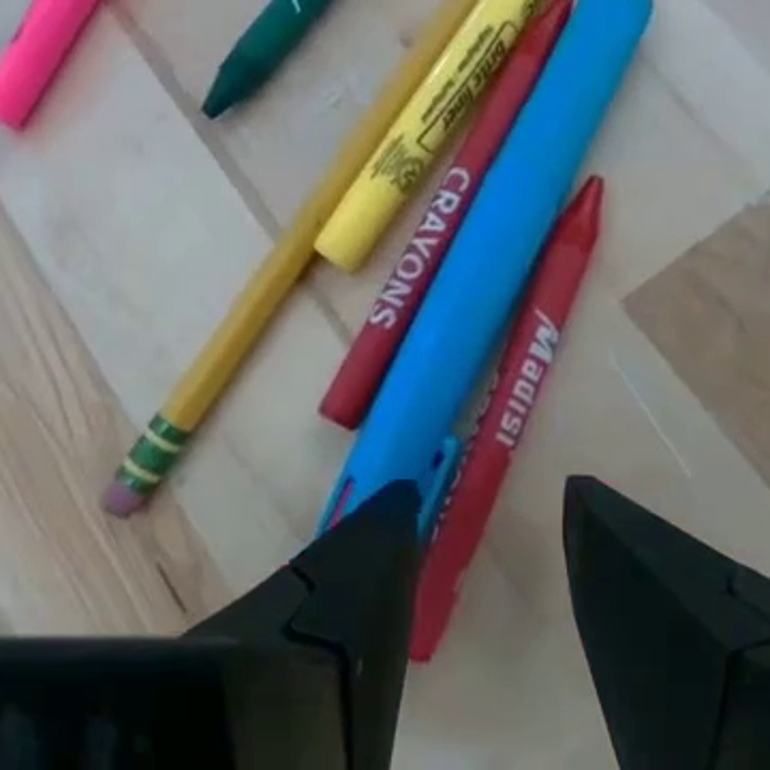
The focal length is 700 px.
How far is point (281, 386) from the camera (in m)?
0.130
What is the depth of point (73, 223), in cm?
14.4
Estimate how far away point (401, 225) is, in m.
0.130
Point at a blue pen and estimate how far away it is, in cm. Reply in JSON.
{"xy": [405, 448], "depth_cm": 11.4}
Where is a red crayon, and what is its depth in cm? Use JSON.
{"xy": [533, 343], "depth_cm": 11.6}
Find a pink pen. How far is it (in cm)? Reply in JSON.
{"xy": [43, 41], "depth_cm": 14.6}
